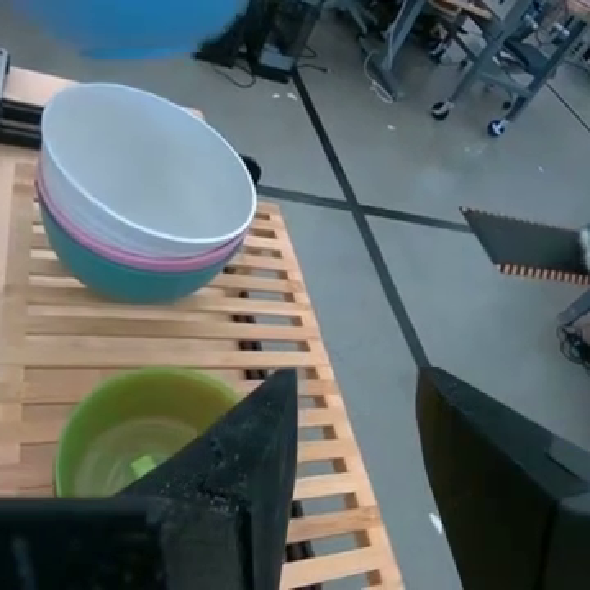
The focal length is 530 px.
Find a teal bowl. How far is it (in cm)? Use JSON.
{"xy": [125, 284], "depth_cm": 35.3}
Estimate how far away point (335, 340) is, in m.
1.970
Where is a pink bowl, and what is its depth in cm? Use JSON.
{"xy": [164, 264], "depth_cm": 33.8}
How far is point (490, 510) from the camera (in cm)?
7.3
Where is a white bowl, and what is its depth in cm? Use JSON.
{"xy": [146, 179], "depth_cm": 42.0}
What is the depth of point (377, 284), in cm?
228.5
